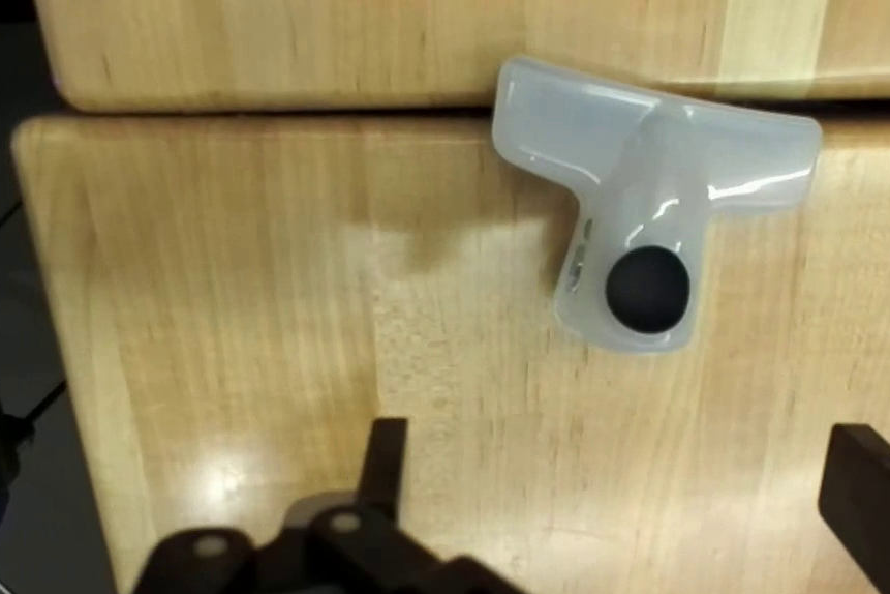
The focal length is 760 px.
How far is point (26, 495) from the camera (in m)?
1.34
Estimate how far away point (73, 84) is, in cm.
20.2
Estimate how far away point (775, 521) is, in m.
0.27
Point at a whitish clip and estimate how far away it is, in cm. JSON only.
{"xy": [636, 186], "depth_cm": 18.8}
